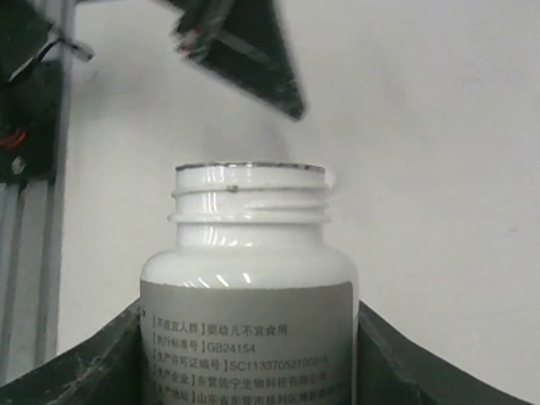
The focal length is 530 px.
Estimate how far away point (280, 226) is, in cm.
10.6
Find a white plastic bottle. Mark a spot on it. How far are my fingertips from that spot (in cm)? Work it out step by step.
Where the fingertips would meet: at (251, 308), depth ~ 14.9 cm
White plastic bottle: at (249, 308), depth ~ 9.8 cm
Forward = object depth - fingertip depth = 9.8 - 14.9 = -5.1 cm
Right of the fingertips ~ 0.0 cm
Down from the fingertips ~ -0.6 cm
Straight-line distance = sqrt(forward**2 + right**2 + down**2) = sqrt((-5.1)**2 + 0.0**2 + (-0.6)**2) = 5.1 cm
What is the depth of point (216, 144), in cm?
55.2
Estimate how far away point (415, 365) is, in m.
0.095
